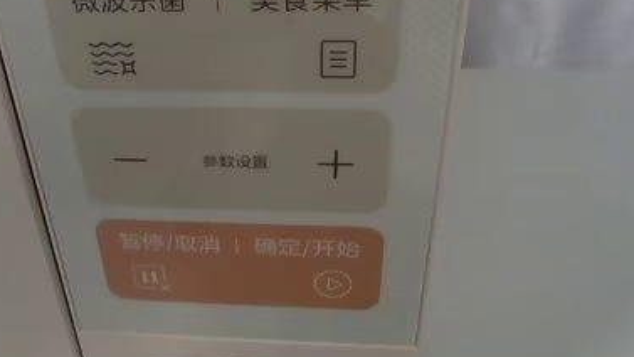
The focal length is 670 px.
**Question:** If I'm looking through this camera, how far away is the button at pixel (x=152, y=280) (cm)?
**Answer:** 14.3 centimetres

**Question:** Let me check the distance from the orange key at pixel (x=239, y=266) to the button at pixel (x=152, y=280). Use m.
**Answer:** 0.020 metres

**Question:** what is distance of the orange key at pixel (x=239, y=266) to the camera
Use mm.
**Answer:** 138 millimetres

